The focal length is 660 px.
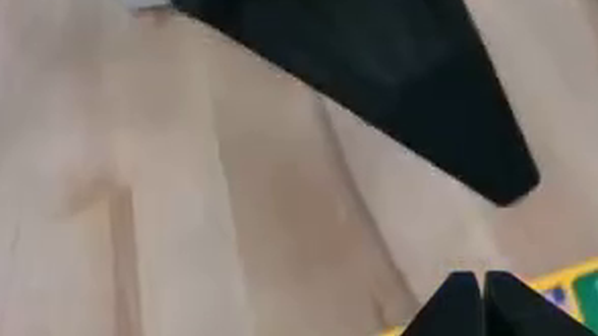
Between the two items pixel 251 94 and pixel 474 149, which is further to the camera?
pixel 251 94

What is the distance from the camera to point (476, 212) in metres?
0.21

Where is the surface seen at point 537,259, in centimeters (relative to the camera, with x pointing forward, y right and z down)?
(19.1, 7.2, 2.8)

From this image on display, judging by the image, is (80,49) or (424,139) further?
(80,49)

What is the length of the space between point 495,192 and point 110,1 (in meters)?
0.32

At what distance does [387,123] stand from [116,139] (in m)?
0.22

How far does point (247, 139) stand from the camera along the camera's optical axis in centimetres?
28.6

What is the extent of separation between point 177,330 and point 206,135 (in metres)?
0.09

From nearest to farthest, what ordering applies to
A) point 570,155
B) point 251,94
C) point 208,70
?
point 570,155 → point 251,94 → point 208,70

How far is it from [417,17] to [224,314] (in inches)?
5.81

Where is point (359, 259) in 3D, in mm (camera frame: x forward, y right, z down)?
(225, 21, 31)

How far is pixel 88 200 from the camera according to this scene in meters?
0.32

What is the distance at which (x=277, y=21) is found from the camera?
5.17 inches

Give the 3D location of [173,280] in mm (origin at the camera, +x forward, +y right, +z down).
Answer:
(264, -46, 43)

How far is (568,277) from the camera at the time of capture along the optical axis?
17.3 cm

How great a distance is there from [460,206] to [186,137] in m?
0.14

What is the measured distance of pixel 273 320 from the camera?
23.0cm

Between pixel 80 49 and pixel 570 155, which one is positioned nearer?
pixel 570 155

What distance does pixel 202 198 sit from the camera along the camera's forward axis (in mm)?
280

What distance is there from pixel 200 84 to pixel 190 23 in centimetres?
4.9

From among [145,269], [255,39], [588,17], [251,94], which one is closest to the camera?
[255,39]

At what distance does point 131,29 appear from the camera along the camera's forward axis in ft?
1.24

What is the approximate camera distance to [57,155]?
0.35 meters
